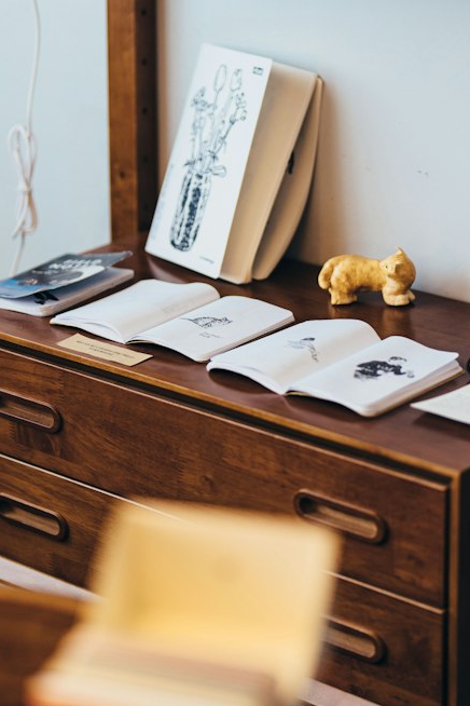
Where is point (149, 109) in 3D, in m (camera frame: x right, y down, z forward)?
(-0.11, -0.31, 2.15)

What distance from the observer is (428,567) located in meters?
1.55

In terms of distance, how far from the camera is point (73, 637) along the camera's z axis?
4.10ft

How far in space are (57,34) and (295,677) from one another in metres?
1.57

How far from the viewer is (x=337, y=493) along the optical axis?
1608 millimetres

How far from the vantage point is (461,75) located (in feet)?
6.06

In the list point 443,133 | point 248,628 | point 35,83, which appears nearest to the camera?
point 248,628

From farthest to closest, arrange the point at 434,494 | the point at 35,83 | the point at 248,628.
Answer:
1. the point at 35,83
2. the point at 434,494
3. the point at 248,628

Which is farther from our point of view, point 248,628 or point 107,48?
point 107,48

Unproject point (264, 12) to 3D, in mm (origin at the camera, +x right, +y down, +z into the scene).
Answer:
(35, -406, 2007)

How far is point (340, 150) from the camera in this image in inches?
78.3

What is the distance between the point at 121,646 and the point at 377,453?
0.78m

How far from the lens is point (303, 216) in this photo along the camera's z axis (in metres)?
2.05

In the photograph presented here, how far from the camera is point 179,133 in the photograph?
6.71 ft

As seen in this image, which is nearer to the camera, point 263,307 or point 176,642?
point 176,642

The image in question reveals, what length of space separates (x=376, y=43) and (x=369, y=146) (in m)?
0.12

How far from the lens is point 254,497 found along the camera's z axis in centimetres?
168

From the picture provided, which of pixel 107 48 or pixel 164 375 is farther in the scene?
pixel 107 48

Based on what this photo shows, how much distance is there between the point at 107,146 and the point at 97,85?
0.08m

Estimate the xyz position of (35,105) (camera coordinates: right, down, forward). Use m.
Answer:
(-0.28, -0.34, 2.32)

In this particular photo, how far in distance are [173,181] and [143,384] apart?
1.23 ft

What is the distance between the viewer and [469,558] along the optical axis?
5.05 feet

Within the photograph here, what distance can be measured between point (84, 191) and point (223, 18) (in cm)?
37
